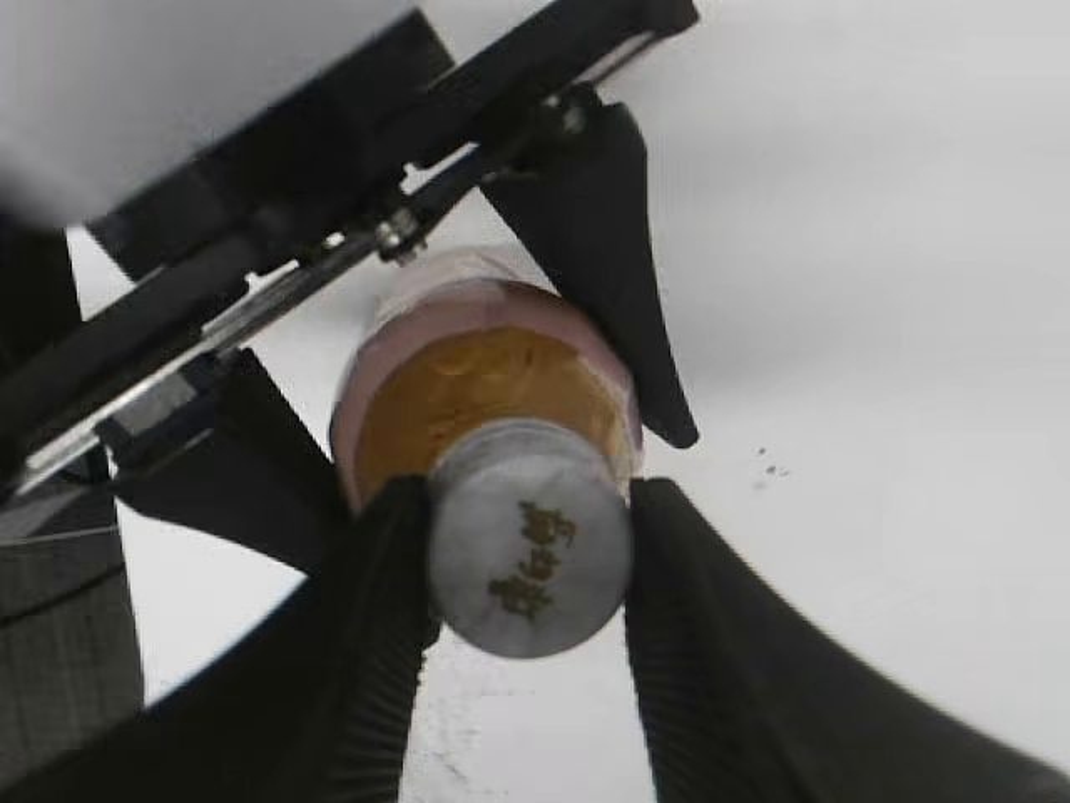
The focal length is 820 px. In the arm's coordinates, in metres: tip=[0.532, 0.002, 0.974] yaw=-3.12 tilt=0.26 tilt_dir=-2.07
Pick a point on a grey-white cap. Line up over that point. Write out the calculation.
Grey-white cap: pixel (529, 556)
Where the gripper would land: (531, 542)
Gap right in the picture ≈ -0.002 m
Gap up in the picture ≈ 0.003 m
Picture right, in the arm's axes = (cos(yaw), sin(yaw)) = (cos(-3.12), sin(-3.12)) = (-1.000, -0.022)
Picture up, in the arm's axes = (-sin(yaw), cos(yaw)) = (0.022, -1.000)
Move = gap right · picture right + gap up · picture up = -0.002 · (-1.000, -0.022) + 0.003 · (0.022, -1.000) = (0.002, -0.003) m
Target = tip + move = (0.532, 0.002) + (0.002, -0.003) = (0.534, -0.001) m
Distance to move = √(0.002² + (-0.003)²) = 0.004 m
Lined up already (within 0.02 m)? 0.004 < 0.02, so yes
